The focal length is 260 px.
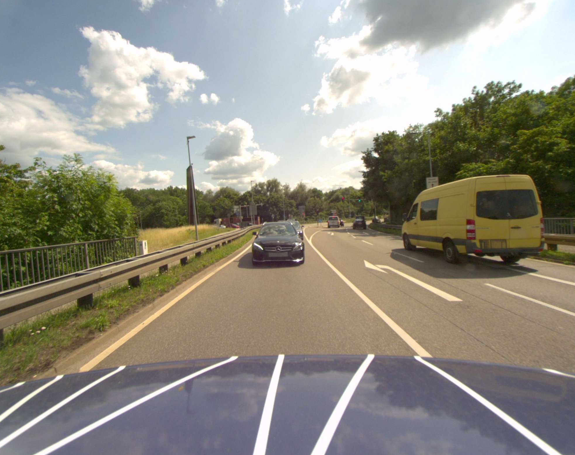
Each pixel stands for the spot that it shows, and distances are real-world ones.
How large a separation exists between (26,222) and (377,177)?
32.5 metres

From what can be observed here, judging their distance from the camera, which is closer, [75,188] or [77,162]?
[75,188]

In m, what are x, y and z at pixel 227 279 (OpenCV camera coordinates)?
(-1.70, 1.46, 7.54)

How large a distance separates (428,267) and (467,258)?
142cm

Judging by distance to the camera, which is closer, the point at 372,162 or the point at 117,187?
the point at 117,187

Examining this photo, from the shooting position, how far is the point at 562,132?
14.4 meters

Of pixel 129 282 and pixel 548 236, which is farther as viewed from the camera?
pixel 548 236

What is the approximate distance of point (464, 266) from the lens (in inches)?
306

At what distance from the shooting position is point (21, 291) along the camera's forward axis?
6666 millimetres

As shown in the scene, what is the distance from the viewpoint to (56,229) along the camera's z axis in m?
7.54

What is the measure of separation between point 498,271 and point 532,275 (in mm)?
750

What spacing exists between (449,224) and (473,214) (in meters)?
1.19

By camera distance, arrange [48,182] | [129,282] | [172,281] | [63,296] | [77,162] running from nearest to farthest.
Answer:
[63,296] → [129,282] → [172,281] → [48,182] → [77,162]

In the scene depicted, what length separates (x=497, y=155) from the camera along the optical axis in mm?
23181

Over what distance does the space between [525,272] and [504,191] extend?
110 inches

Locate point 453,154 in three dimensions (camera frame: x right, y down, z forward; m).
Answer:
(13.47, -5.91, 21.71)

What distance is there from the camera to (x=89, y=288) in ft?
12.5

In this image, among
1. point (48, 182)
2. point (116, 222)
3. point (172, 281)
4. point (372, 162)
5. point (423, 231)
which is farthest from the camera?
point (372, 162)

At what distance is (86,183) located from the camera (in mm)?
8350

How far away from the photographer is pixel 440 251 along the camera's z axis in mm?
9147

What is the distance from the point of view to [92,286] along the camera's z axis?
3.86m

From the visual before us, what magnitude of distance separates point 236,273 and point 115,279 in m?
4.15

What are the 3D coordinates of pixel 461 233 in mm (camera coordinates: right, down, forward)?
(5103, 184, 7868)
